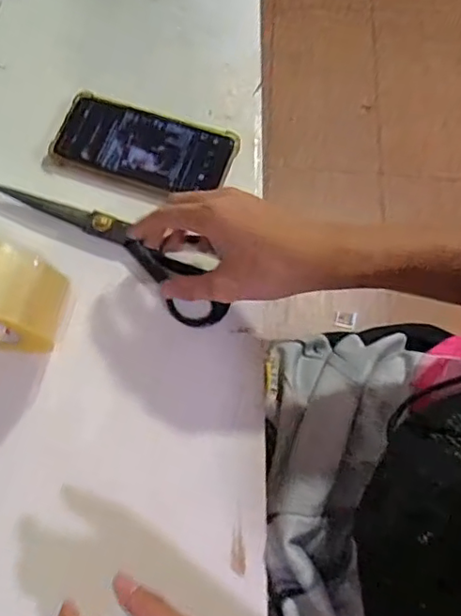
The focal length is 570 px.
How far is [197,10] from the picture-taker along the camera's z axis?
23.65 inches

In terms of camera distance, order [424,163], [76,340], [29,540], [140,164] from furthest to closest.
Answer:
[424,163] > [140,164] > [76,340] > [29,540]

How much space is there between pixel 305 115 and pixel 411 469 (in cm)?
136.8

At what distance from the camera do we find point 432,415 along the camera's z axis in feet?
1.50

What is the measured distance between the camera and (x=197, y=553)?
42.0cm

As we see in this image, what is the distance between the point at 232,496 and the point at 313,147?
4.387 ft

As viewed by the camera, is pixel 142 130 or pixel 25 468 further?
pixel 142 130

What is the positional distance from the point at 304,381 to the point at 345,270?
17.7 centimetres

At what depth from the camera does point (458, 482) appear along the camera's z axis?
15.94 inches

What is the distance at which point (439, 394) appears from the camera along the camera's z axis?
1.546ft

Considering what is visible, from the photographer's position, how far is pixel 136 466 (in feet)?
1.43

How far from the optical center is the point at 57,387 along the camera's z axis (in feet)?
1.46

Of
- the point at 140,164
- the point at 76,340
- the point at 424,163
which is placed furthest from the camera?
the point at 424,163

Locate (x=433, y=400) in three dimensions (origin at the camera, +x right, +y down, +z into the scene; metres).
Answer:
(0.148, 0.069, 0.467)

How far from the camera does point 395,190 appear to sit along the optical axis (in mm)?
1524

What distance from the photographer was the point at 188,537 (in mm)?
423

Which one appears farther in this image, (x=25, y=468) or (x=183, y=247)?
(x=183, y=247)

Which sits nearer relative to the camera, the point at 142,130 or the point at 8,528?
the point at 8,528

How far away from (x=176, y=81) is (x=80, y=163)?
5.48 inches

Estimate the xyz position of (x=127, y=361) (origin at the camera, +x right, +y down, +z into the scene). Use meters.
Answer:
(-0.086, 0.043, 0.455)

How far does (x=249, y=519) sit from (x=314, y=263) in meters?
0.19

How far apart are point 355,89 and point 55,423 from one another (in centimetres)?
148.9

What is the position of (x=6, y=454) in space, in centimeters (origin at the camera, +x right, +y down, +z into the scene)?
(-17.7, 11.5, 42.8)
